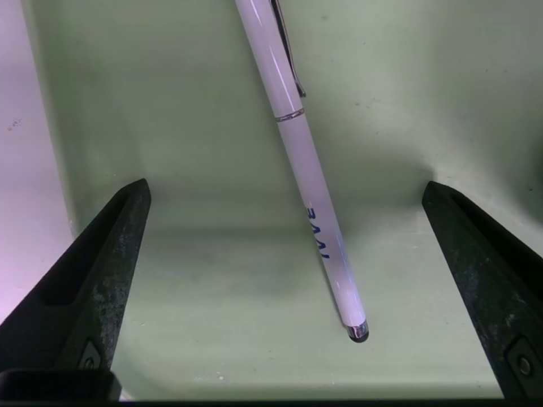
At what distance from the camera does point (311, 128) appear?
0.120 metres.
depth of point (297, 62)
0.112 metres.
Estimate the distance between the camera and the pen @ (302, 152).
0.120 metres.
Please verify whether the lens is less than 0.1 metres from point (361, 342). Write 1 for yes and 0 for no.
0
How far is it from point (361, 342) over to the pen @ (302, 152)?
0.085 metres.
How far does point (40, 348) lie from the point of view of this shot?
0.062 metres.
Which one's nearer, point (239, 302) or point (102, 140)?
Point (102, 140).
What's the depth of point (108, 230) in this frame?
0.093 metres.
